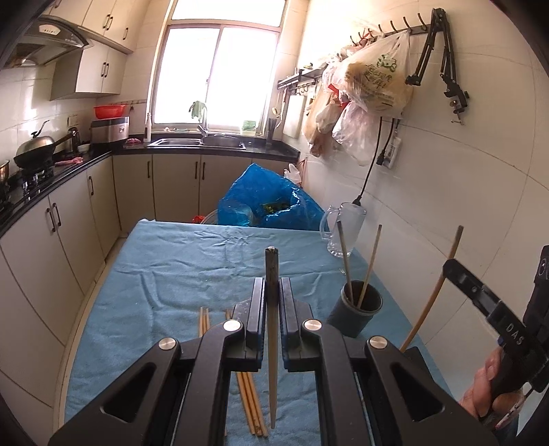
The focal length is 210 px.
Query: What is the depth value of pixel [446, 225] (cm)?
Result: It's about 42.3 cm away.
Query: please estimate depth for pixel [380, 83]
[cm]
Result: Roughly 45.8 cm.
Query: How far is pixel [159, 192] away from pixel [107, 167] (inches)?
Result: Around 18.4 in.
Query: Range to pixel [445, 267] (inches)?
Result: Estimated at 5.4 in.
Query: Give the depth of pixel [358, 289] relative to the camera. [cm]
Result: Its depth is about 36.5 cm.
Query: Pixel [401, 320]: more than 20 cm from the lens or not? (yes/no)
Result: Yes
